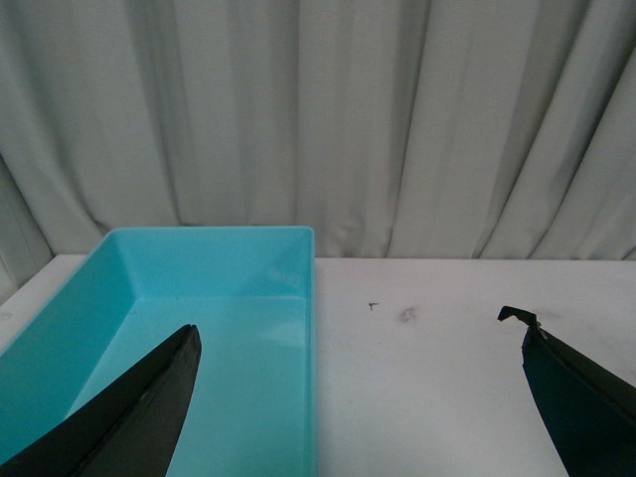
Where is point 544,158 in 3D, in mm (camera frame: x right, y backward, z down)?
(283, -492, -107)

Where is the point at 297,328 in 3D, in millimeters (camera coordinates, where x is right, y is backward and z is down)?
(-24, -474, 100)

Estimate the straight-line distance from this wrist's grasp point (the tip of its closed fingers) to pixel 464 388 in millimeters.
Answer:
354

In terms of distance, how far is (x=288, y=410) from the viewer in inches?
14.75

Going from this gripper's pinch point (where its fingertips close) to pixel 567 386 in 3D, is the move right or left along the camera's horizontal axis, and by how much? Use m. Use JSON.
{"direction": "right", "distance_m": 0.044}

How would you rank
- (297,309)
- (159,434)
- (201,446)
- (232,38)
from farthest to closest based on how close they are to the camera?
(297,309) > (232,38) > (201,446) > (159,434)

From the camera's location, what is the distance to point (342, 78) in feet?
1.44

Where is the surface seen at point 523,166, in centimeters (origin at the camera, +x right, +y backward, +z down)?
(26.3, -50.5, -10.0)

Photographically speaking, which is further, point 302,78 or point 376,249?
point 376,249

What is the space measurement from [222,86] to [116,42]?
11.5 centimetres

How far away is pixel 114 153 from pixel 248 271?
0.735ft

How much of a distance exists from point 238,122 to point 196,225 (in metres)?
0.17

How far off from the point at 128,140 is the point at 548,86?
50.2 centimetres

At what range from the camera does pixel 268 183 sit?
1.718ft

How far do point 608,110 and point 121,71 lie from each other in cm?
55.7

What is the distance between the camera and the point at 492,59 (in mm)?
424

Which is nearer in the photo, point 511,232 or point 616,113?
point 616,113

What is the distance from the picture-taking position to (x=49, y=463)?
0.06 meters

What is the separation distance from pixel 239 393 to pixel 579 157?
50.1cm

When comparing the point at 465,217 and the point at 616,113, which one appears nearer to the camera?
the point at 616,113

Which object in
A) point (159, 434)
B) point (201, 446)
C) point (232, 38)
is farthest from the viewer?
point (232, 38)

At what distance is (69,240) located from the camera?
22.96 inches

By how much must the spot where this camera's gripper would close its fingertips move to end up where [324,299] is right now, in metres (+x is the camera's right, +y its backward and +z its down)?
(0.000, -0.425, 0.052)

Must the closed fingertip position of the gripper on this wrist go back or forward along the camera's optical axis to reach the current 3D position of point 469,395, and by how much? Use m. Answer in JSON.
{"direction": "forward", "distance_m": 0.293}

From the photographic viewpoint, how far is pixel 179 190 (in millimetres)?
534

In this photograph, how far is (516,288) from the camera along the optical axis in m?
0.55

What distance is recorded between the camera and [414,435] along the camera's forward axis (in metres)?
0.36
